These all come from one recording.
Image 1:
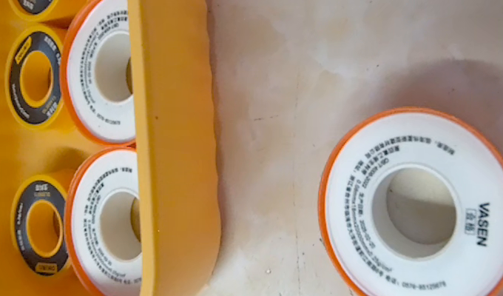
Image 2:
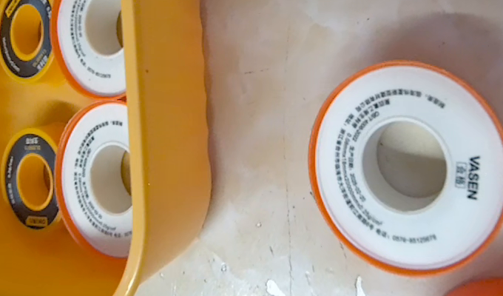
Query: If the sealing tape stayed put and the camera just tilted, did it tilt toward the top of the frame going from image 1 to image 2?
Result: no
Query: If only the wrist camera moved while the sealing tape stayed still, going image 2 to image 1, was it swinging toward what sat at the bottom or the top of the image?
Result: the top
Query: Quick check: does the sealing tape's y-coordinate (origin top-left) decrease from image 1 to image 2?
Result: yes
